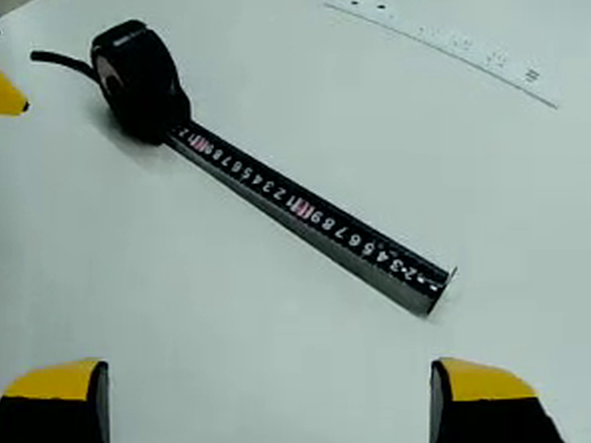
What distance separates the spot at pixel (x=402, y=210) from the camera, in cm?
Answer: Estimated at 28.0 cm.
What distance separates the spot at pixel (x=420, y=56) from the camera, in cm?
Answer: I'd estimate 39.4 cm.
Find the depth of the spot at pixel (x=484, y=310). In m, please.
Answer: About 0.235 m from the camera.
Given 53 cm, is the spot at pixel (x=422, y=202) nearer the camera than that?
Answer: yes
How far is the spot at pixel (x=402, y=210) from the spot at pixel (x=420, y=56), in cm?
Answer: I get 20.3 cm.
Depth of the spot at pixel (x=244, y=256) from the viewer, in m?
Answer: Estimated at 0.260 m.
